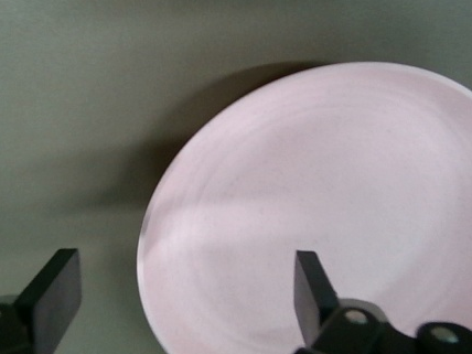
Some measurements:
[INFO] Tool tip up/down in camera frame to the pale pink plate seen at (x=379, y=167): up
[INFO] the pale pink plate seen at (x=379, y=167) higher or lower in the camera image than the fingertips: higher
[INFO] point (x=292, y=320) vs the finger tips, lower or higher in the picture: lower
